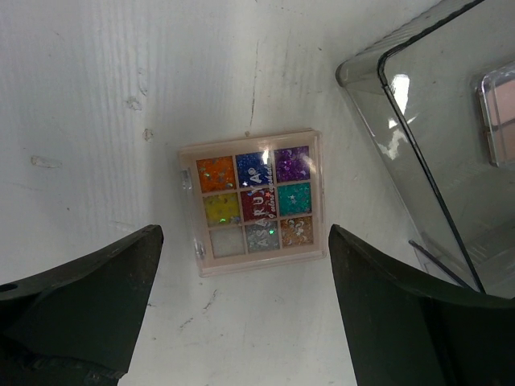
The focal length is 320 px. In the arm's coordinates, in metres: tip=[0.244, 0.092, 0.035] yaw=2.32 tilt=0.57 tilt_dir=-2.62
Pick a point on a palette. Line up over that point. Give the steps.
Palette: pixel (253, 201)
Where the gripper would land: (240, 217)
Offset right in the image ≈ 0.007 m
Offset up in the image ≈ 0.009 m
Image right, in the arm's axes = (cos(yaw), sin(yaw)) = (cos(2.32), sin(2.32)) = (-0.681, 0.732)
Image up, in the arm's axes = (-sin(yaw), cos(yaw)) = (-0.732, -0.681)
Move = offset right * image right + offset up * image up = 0.007 * (-0.681, 0.732) + 0.009 * (-0.732, -0.681) = (-0.011, -0.001) m
Target = tip + move = (0.244, 0.092) + (-0.011, -0.001) = (0.233, 0.091) m
Length of the move = sqrt((-0.011)^2 + (-0.001)^2) = 0.011 m
Lined up to begin with (within 0.02 m)? 0.011 < 0.02, so yes
